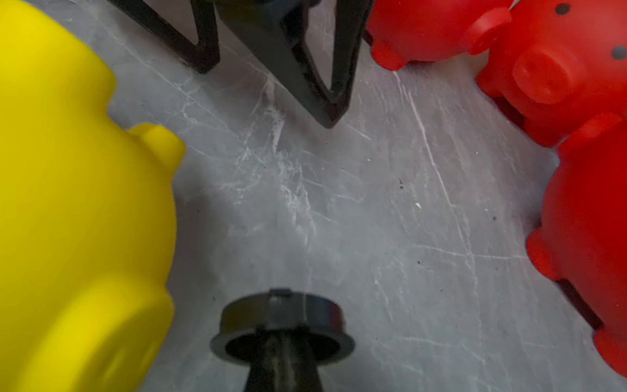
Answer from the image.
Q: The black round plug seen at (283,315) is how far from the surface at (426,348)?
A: 11.6 cm.
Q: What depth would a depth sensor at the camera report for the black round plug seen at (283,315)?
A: 8.8 cm.
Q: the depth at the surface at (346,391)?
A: 16.2 cm.
